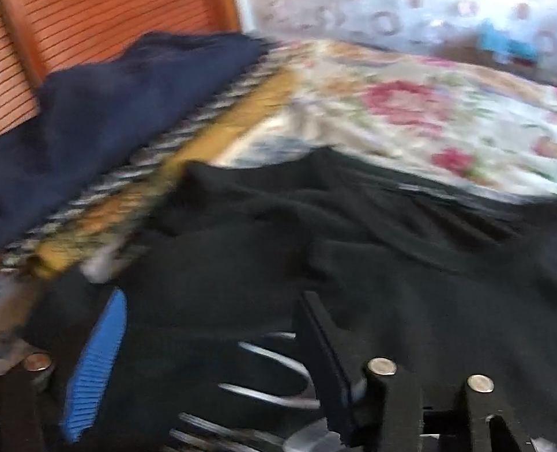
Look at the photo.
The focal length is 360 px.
which farther point (230, 90) vs point (243, 222) ... Point (230, 90)
less depth (point (281, 264) vs point (270, 139)) ... Point (281, 264)
camera-to-point (262, 48) distance ... 304 millimetres
nearer the camera, point (447, 52) or point (303, 75) ... Point (303, 75)
line length point (270, 139) to point (281, 264) ... 150 millimetres
